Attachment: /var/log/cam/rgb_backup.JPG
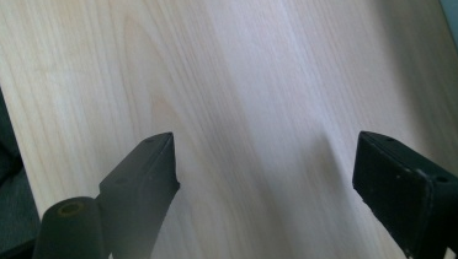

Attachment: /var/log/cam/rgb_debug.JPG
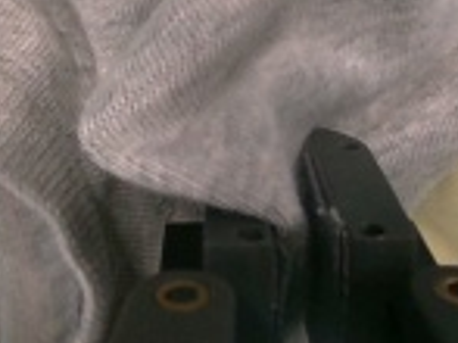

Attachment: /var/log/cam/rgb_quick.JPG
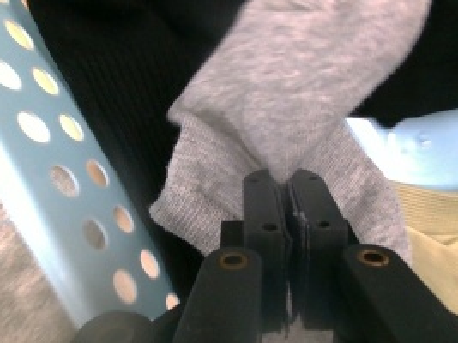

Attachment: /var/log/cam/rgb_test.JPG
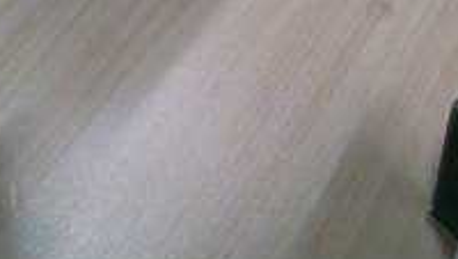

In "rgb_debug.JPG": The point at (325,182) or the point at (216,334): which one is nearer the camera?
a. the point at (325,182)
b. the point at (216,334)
b
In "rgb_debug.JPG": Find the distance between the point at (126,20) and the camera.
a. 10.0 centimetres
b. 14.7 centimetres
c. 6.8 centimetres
a
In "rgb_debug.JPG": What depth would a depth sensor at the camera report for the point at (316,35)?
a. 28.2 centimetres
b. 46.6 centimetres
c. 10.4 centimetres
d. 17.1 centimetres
c
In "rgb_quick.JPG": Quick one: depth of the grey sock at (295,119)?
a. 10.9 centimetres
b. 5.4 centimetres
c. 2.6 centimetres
a
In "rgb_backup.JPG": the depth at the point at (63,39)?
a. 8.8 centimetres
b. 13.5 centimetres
b
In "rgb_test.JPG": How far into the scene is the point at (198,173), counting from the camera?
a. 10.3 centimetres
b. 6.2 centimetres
a
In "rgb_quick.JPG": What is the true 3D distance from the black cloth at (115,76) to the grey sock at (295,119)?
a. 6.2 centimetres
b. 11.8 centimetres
a
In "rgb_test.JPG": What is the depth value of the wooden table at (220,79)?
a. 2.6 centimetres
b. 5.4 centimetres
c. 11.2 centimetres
c
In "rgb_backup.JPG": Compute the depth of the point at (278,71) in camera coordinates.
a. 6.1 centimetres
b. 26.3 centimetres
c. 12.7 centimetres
c
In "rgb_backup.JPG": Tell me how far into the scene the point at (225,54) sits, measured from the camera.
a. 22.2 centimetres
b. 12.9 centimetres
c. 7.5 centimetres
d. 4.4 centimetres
b
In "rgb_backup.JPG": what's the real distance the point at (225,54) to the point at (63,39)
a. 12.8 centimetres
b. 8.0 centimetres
b
